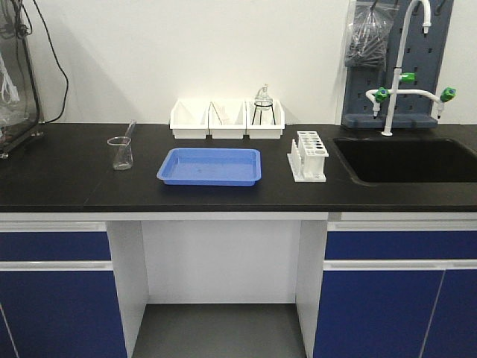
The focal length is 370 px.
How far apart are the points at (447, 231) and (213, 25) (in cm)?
118.5
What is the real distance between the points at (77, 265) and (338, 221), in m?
0.846
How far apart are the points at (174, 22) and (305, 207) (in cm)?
99.8
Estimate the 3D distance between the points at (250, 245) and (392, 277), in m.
0.582
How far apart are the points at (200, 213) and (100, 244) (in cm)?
34.2
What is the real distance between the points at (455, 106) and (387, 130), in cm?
38.1
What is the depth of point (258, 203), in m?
1.059
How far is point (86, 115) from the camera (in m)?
1.721
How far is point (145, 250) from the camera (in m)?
1.561
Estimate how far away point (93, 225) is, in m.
1.135
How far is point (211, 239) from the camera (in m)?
1.556
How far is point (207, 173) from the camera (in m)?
1.237
